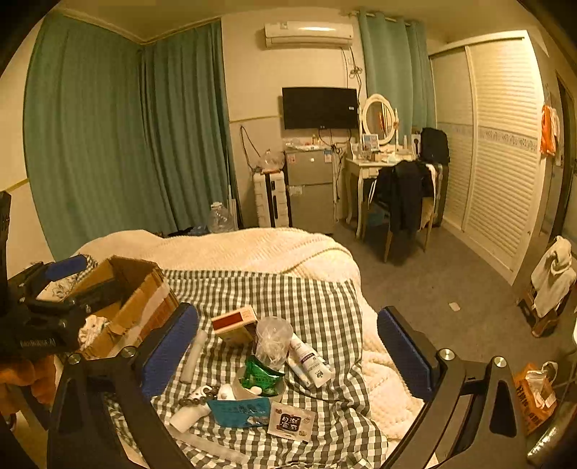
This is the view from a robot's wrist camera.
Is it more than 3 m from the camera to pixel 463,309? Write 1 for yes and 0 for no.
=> 0
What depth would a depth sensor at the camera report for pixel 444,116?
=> Roughly 1.68 m.
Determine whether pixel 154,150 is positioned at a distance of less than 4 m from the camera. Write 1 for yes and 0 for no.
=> 1
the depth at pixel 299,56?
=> Estimated at 1.63 m.
